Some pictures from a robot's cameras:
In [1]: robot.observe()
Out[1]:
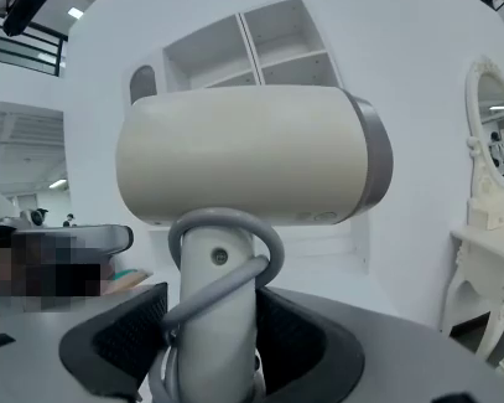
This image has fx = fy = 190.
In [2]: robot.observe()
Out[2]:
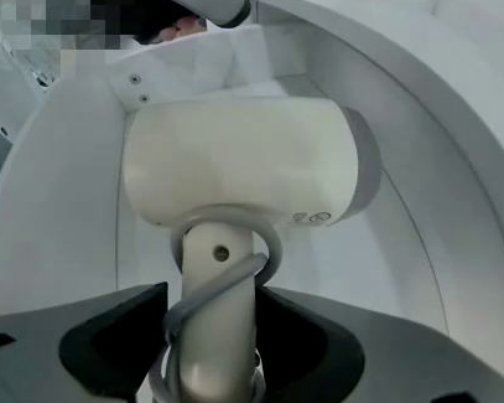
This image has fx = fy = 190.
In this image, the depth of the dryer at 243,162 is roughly 2.9 in.
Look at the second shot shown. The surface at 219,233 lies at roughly 3.1 in from the camera.
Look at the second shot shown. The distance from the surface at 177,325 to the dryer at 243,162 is 3.0 in.
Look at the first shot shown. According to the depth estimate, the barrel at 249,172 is 3.0 in from the camera.
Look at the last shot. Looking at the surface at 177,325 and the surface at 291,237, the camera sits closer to the surface at 177,325.
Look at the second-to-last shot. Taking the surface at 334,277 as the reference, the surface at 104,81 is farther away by 15.1 in.
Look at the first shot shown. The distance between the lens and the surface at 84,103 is 45.8 in.
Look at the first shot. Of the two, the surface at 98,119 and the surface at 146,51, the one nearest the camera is the surface at 146,51.
